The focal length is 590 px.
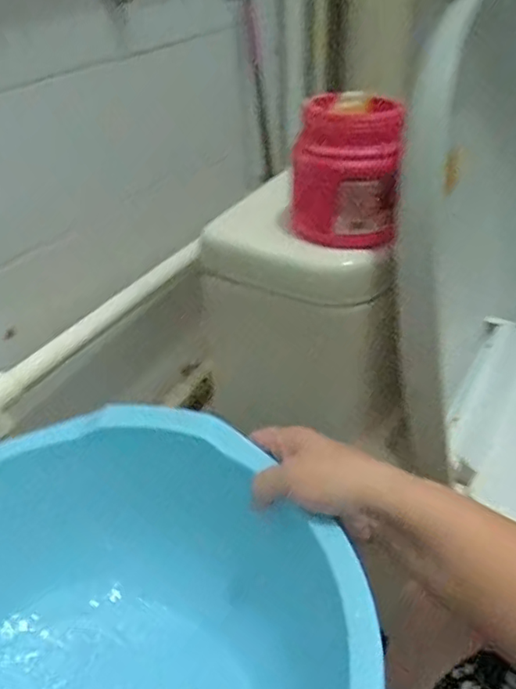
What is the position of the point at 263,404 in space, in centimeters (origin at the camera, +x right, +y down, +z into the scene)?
(0.5, 6.3, 62.5)

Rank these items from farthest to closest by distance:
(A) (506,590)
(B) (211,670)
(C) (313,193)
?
(C) (313,193), (B) (211,670), (A) (506,590)

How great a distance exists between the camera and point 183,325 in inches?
24.20

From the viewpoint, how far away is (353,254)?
50.8 centimetres

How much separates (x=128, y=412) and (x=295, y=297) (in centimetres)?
18.1

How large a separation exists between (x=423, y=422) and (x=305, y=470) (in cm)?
20.1

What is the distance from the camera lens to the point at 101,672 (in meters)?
0.462

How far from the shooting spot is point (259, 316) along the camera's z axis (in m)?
0.573

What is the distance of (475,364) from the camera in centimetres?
77.8

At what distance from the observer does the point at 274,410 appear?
2.047 feet

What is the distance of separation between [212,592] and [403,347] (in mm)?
263

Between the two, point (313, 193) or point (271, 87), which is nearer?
point (313, 193)

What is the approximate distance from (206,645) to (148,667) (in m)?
0.047

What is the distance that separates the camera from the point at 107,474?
0.478 metres

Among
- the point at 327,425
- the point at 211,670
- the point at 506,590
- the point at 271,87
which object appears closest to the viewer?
the point at 506,590

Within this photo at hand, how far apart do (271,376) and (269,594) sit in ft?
0.708

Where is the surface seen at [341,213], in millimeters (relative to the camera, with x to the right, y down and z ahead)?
(71, -112, 506)

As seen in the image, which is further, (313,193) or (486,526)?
(313,193)

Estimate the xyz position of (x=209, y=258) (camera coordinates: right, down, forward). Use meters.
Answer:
(-0.047, -0.082, 0.565)

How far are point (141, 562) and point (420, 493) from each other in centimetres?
24.9

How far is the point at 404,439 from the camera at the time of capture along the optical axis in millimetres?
572

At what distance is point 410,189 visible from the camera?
0.989 meters

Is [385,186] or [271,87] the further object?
[271,87]
